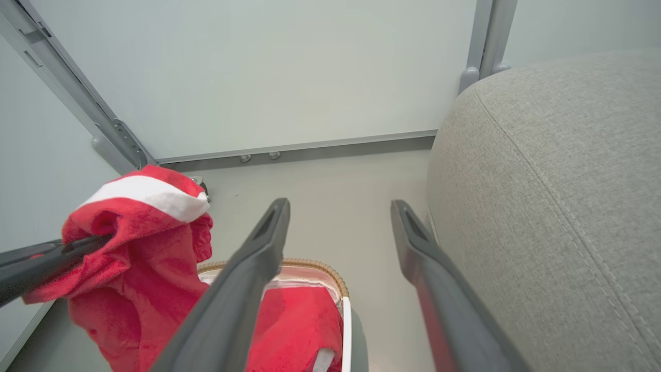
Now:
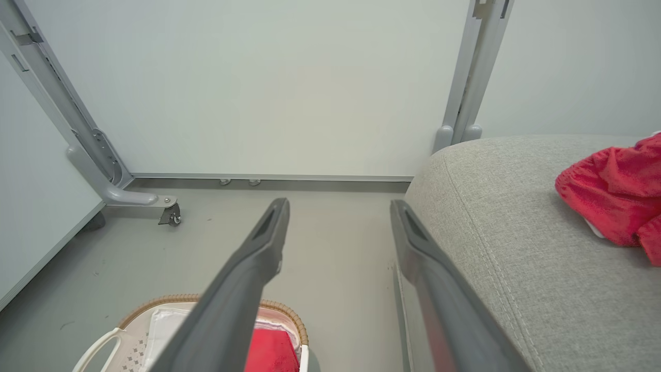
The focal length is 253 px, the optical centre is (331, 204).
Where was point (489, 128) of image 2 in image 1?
[517, 64]
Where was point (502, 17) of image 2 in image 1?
out of view
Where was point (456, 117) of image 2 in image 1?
[481, 56]
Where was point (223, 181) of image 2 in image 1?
[244, 157]
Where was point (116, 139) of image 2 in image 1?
[137, 126]
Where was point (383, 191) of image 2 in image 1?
[409, 149]
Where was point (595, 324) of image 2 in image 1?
out of view
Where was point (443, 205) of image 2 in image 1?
[481, 139]
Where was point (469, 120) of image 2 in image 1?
[496, 57]
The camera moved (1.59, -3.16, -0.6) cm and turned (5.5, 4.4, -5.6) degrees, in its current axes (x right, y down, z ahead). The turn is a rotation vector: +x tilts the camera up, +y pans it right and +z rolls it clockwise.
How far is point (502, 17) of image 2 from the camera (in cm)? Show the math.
Match in image 1: out of view, so can't triangulate
Depth ≈ 47.8 cm
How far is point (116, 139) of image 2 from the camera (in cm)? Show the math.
Match in image 1: (137, 126)
Lens distortion: too large to triangulate
Depth ≈ 75.5 cm
